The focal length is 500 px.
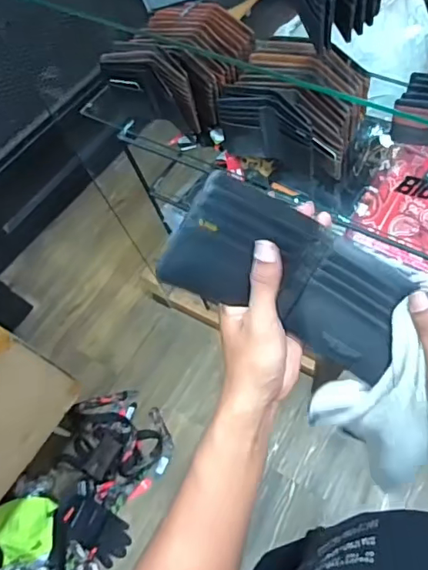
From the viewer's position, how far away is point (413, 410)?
40.3 centimetres

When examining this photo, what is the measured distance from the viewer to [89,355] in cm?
170.5

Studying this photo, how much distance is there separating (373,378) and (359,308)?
5.9 cm

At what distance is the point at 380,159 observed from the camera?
0.93 m

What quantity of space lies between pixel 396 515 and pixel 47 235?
1.67m

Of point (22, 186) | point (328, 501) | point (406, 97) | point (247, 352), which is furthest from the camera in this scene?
point (22, 186)

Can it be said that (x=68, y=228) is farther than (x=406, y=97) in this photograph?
Yes

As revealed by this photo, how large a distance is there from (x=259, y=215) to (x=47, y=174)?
1.55 meters

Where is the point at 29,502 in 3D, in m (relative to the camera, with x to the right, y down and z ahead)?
(-0.451, 0.542, 1.476)

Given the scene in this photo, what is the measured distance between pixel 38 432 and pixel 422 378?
2.988 feet

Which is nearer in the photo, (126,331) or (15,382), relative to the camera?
(15,382)

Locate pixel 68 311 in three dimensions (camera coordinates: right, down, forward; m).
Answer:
(-0.467, 0.072, 1.816)

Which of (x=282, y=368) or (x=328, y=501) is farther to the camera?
(x=328, y=501)

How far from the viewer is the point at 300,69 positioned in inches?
31.54

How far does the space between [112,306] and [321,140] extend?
4.020 ft

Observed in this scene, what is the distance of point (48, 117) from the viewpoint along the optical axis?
1.67 meters

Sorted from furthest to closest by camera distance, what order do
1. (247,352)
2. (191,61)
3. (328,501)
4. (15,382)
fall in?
(328,501) > (15,382) > (191,61) > (247,352)

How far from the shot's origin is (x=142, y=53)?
812 mm

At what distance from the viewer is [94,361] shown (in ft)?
5.56

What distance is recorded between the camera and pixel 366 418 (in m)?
0.42

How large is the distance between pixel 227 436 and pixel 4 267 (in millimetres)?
1611

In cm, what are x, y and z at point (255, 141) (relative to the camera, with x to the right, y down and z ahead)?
(7.2, -24.3, 81.9)

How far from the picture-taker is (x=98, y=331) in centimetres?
175.7
